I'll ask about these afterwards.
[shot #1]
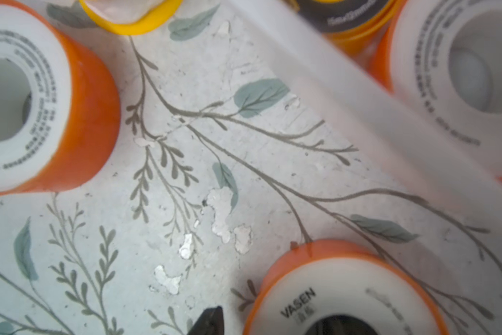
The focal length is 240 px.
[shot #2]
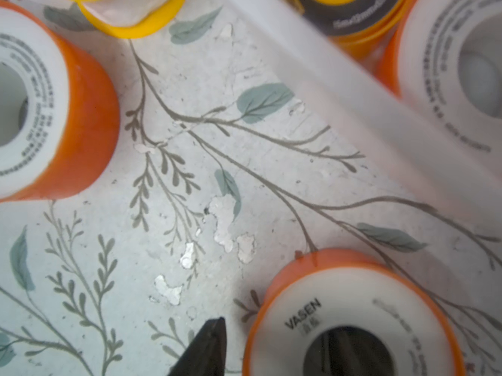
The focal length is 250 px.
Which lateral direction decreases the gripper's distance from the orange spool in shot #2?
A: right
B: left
B: left
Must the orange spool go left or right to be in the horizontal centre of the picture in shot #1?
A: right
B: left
A: right
